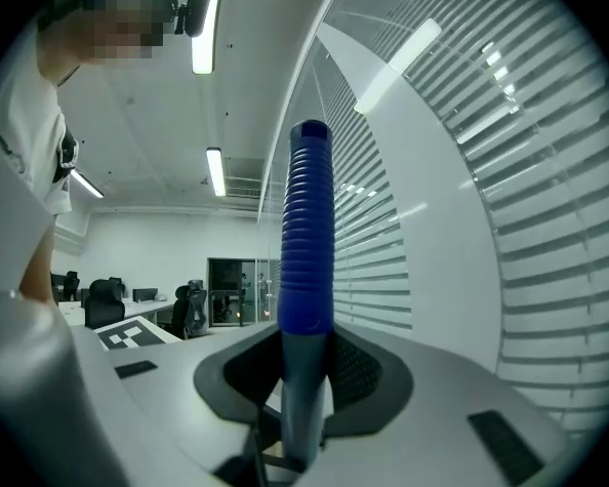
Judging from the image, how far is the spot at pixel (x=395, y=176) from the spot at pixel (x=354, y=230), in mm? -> 120 mm
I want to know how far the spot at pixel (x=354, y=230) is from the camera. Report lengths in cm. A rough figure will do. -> 28 cm
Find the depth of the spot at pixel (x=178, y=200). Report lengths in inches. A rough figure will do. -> 126 in
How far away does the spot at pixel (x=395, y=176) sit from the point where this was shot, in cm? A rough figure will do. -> 19 cm
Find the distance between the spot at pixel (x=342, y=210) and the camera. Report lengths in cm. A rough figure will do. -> 32 cm
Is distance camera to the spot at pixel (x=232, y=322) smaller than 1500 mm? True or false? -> False
